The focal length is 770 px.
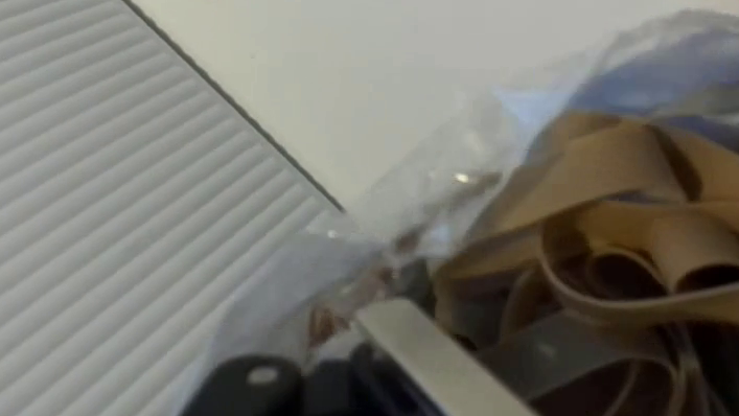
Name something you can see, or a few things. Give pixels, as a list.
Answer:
- clear plastic bag [445,167]

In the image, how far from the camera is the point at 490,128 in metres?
0.196

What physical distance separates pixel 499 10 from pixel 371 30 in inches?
1.66

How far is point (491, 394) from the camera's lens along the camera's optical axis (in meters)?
0.098

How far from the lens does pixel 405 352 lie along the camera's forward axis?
10.9cm

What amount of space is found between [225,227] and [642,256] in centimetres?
14.6

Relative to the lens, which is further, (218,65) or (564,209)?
(218,65)

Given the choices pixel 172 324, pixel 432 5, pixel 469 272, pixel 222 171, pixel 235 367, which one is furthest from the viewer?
pixel 222 171

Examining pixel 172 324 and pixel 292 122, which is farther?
pixel 292 122

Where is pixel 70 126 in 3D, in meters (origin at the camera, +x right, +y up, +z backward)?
(-0.088, 0.024, -0.238)

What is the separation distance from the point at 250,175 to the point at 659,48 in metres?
0.142

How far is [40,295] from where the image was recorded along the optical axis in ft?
0.688

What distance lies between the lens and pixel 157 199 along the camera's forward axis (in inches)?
9.31

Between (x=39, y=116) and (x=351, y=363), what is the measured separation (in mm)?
160

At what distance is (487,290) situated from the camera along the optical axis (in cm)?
13.6

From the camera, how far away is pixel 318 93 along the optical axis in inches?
9.29

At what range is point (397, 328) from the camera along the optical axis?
116 mm

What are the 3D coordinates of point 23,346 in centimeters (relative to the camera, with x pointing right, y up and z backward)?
(-8.6, -3.5, -20.2)
